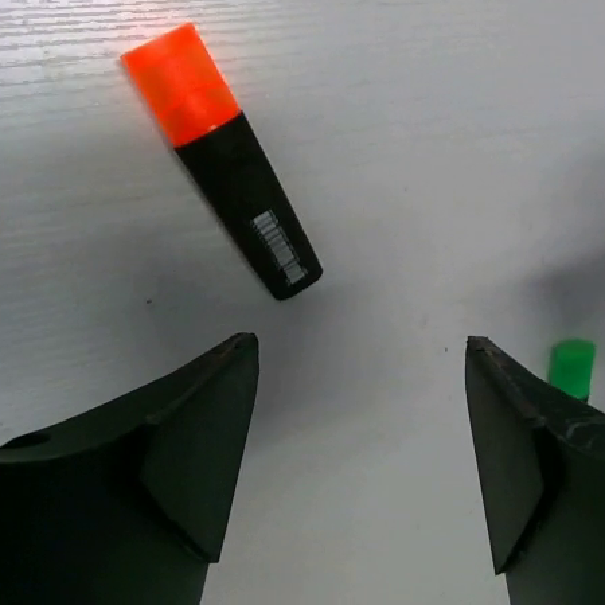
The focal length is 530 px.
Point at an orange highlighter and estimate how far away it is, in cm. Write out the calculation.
Location: (175, 73)
Edge pixels: (155, 39), (298, 292)
Size in pixels = sqrt((298 - 155)^2 + (292 - 39)^2) = 291 px
Physical size: about 10.3 cm
Distance = focal length * physical size / size in pixels = 530 * 10.3 / 291 = 18.8 cm
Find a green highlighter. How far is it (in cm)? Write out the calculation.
Location: (572, 356)
Edge pixels: (548, 365), (591, 371)
Size in pixels = sqrt((591 - 548)^2 + (371 - 365)^2) = 43 px
Physical size: about 2.5 cm
Distance = focal length * physical size / size in pixels = 530 * 2.5 / 43 = 30.8 cm
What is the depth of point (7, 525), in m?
0.054
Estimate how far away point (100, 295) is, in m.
0.196
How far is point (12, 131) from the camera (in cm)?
16.9
